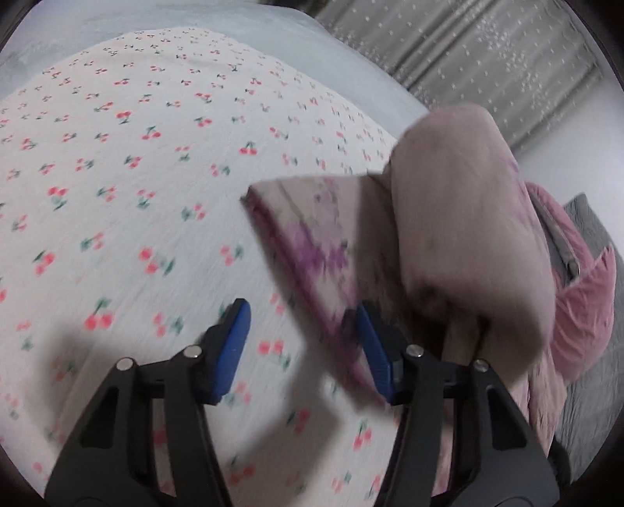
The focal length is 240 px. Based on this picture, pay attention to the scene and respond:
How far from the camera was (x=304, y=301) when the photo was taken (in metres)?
0.123

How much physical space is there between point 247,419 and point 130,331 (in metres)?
0.060

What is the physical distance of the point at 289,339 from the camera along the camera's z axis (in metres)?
0.110

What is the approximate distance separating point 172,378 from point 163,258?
5.6 centimetres

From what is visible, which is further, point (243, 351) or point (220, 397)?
point (243, 351)

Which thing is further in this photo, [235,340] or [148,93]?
[148,93]

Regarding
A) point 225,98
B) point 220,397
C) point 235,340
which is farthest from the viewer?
point 225,98

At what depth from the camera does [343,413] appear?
0.103m

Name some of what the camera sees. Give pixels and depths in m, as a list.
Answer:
- cherry-print sheet [136,175]: 0.104 m

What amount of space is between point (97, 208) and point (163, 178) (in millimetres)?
41

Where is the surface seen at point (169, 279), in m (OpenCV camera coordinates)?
(-0.057, 0.014, 0.093)

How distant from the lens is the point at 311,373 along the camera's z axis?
106mm

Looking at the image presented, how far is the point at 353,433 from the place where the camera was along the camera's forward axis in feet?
0.325

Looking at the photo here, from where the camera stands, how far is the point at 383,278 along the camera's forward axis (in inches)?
5.60

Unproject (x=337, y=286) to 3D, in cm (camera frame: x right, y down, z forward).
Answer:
(1.9, 2.0, 12.3)

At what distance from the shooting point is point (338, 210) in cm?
14.8

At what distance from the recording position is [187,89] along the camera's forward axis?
156mm

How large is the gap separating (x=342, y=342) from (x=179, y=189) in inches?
4.56
